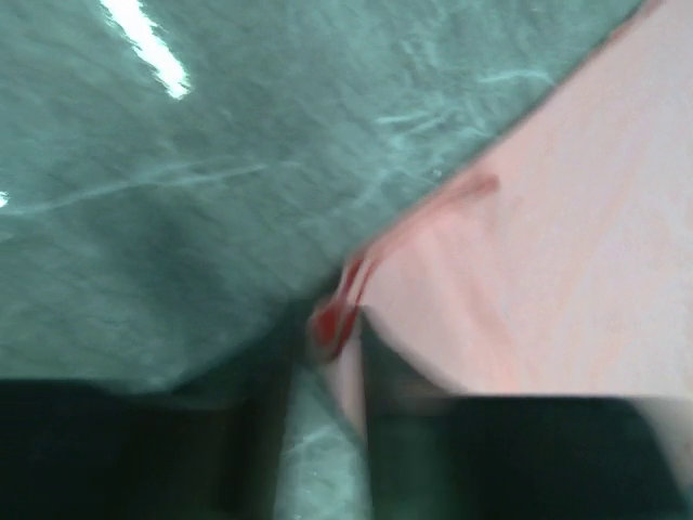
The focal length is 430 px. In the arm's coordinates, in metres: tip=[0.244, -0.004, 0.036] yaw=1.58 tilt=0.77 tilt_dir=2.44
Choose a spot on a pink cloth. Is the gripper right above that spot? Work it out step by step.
Pink cloth: at (537, 276)
Where the gripper would land: (295, 288)
Offset right in the picture ≈ 0.155 m
Offset up in the picture ≈ -0.022 m (measured in the arm's xy plane; from this camera angle, the point appears above the landing spot)
Picture right, in the arm's axes = (cos(yaw), sin(yaw)) = (cos(1.58), sin(1.58)) = (-0.009, 1.000)
Picture up, in the arm's axes = (-sin(yaw), cos(yaw)) = (-1.000, -0.009)
Move = offset right × picture right + offset up × picture up = 0.155 × (-0.009, 1.000) + (-0.022) × (-1.000, -0.009) = (0.021, 0.155) m
Goal = tip + move = (0.244, -0.004) + (0.021, 0.155) = (0.265, 0.151) m
Distance to move = √(0.021² + 0.155²) = 0.156 m
Lined up (within 0.02 m)? 0.156 ≥ 0.02, so no
